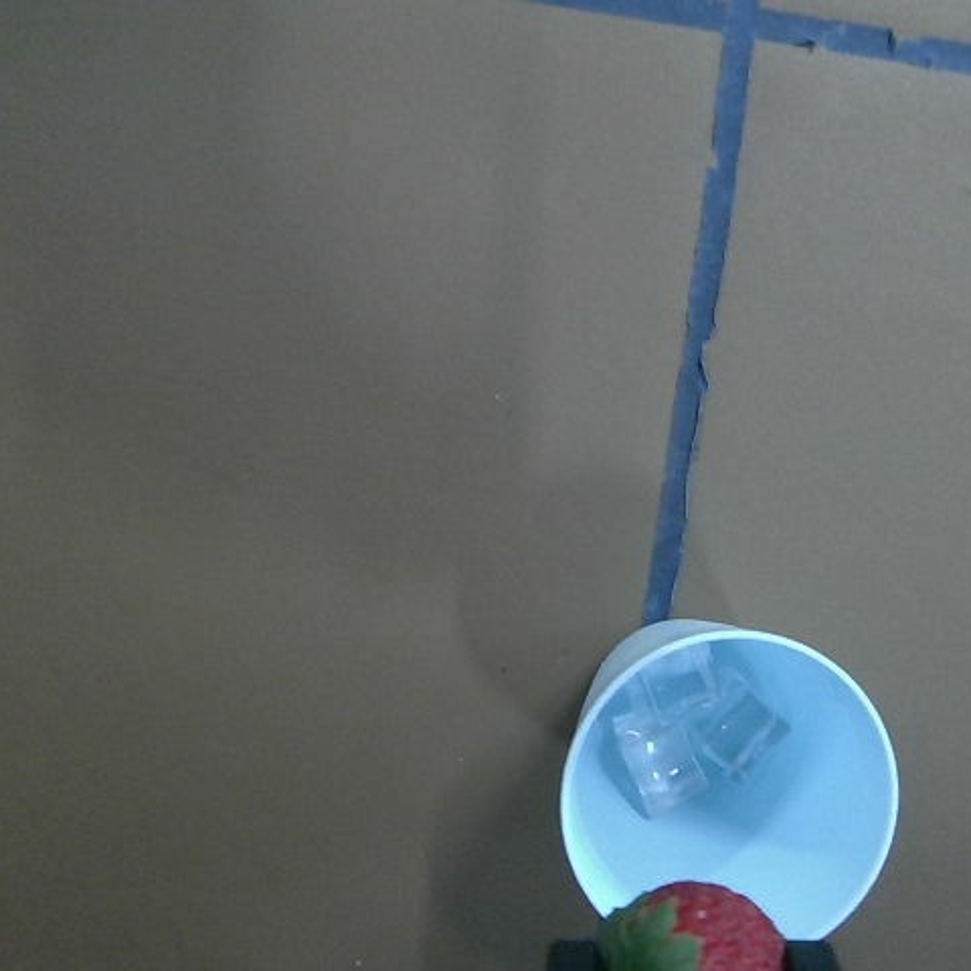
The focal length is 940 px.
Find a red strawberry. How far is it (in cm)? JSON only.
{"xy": [686, 925], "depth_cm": 14.3}
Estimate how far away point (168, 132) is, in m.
0.28
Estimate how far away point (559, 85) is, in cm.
28.8
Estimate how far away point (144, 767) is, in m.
0.28
